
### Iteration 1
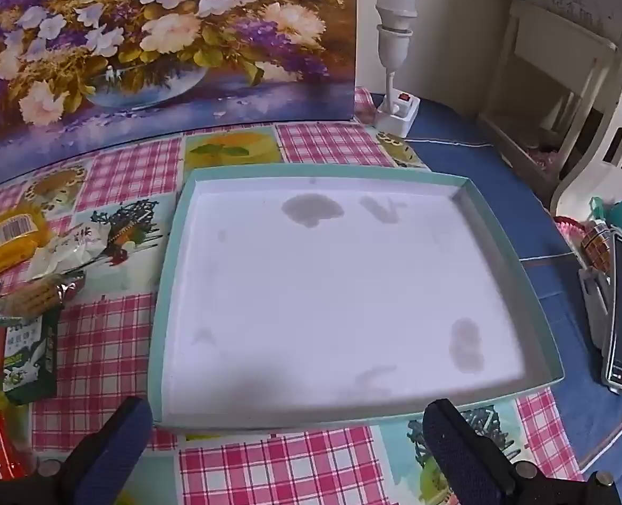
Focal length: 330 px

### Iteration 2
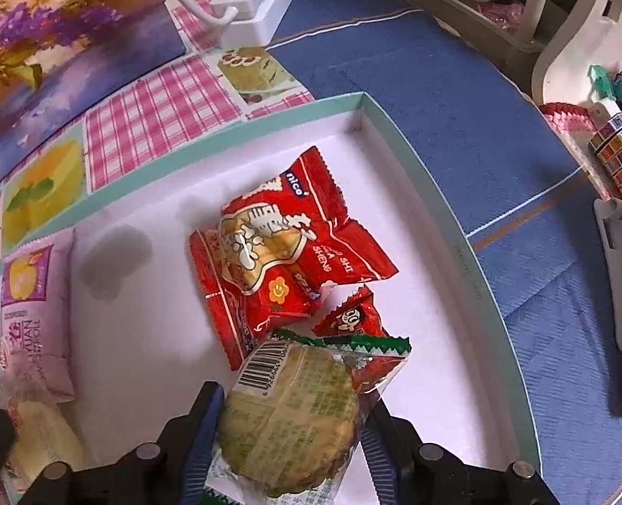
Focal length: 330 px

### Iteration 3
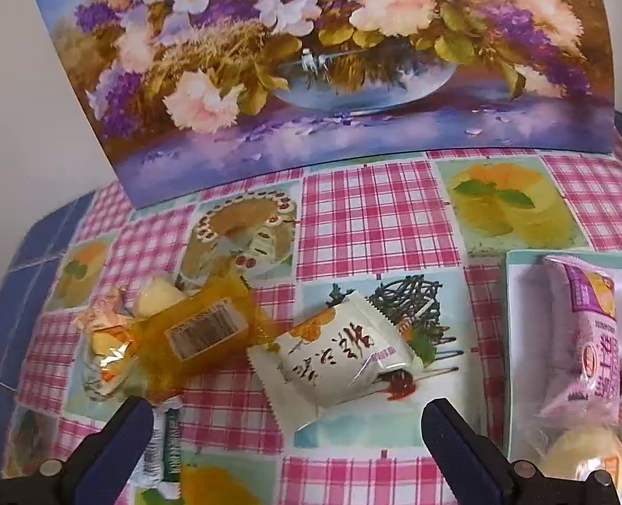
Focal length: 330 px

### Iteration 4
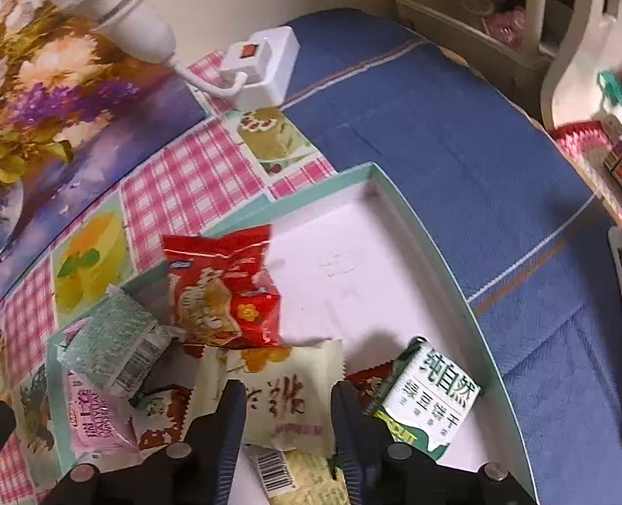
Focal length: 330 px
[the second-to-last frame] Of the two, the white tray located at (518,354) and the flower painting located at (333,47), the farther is the flower painting.
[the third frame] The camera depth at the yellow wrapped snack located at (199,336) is 190 mm.
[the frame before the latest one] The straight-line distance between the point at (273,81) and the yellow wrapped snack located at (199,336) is 231 mm.
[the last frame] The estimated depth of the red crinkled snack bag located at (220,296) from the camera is 156 mm.
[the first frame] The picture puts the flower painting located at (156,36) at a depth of 313 mm.
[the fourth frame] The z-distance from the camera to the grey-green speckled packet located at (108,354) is 154 mm.
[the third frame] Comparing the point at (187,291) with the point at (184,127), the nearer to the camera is the point at (187,291).
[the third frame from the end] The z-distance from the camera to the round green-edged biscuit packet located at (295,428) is 82 mm.
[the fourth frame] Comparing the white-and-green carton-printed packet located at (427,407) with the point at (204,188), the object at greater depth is the point at (204,188).
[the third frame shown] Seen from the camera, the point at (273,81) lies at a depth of 274 mm.
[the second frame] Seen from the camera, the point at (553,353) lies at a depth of 138 mm.
